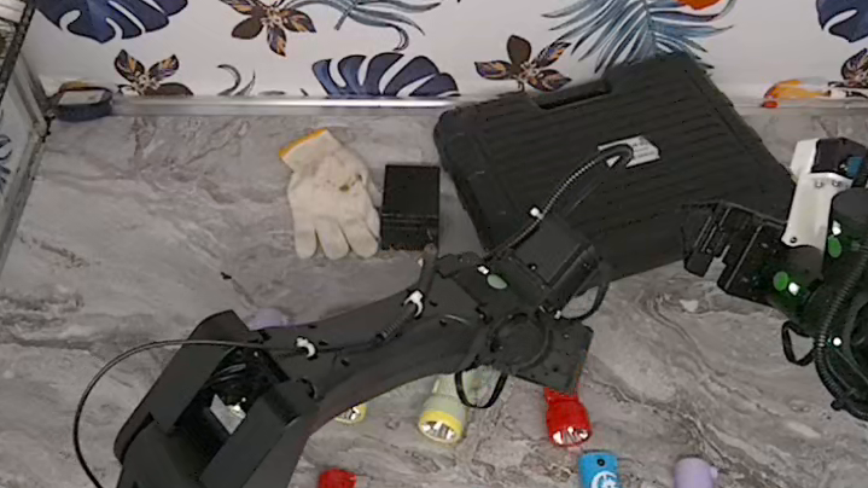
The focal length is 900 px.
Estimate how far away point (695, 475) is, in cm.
88.9
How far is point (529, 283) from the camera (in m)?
0.73
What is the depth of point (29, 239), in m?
1.10
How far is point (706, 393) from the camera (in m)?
0.97
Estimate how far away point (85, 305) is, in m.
1.04
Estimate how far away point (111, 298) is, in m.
1.06
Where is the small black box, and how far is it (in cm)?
(411, 216), 106.7 cm
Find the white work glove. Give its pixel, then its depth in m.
(335, 205), 1.125 m
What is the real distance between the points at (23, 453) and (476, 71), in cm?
73.6
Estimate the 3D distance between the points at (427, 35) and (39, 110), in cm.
54.4
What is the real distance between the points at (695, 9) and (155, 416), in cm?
89.6
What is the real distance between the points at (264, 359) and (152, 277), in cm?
57.6
